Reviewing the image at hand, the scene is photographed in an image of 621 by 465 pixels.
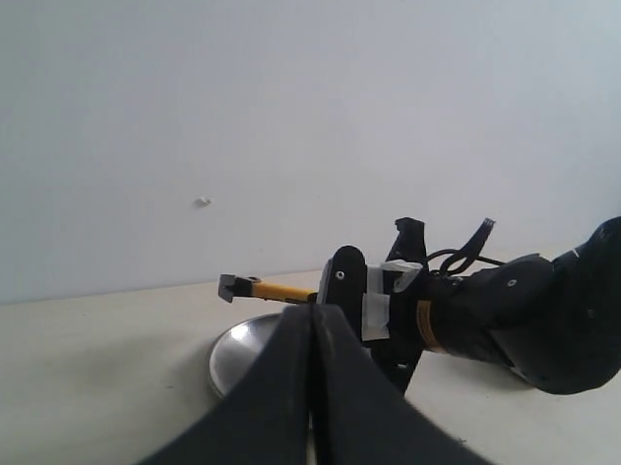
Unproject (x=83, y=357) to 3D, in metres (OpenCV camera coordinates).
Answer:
(-0.241, 0.132, 0.525)

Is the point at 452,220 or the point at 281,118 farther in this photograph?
the point at 452,220

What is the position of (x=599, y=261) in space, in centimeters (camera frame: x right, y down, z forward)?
(13.6, 1.3, 23.0)

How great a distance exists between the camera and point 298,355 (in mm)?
92

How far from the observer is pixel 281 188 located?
711mm

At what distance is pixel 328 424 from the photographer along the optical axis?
0.074 metres

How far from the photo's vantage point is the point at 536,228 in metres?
0.959

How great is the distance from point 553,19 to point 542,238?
1.356 feet

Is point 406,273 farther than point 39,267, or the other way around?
point 39,267

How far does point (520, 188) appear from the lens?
900 mm

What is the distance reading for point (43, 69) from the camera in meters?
0.543

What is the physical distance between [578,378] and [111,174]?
1.807 feet

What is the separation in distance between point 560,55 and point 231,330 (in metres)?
0.710

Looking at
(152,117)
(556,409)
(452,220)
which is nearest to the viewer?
(556,409)

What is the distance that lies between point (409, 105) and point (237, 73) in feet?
0.906

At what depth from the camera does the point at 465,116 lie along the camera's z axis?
792 millimetres

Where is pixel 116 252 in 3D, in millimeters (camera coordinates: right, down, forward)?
(-259, 26, 652)

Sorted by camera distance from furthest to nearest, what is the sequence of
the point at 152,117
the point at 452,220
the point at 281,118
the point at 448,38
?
1. the point at 452,220
2. the point at 448,38
3. the point at 281,118
4. the point at 152,117

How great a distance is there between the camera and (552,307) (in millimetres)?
246

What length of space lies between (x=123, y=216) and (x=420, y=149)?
46.2cm

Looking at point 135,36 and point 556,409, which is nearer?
point 556,409

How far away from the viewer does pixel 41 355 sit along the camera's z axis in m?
0.524
